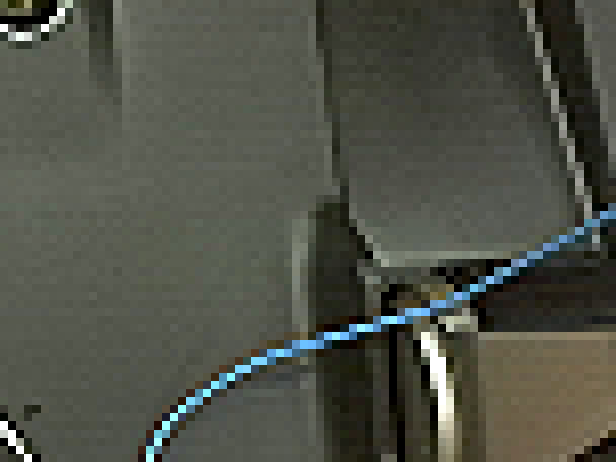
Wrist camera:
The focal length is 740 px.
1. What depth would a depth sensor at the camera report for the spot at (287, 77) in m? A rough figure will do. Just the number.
0.45
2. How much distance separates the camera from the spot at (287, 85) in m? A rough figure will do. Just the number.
0.45
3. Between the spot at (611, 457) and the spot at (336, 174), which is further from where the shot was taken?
spot at (336, 174)
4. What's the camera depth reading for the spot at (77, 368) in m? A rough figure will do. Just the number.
0.38
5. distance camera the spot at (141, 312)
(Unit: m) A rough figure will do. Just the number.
0.40
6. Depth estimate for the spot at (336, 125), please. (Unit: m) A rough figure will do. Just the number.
0.49
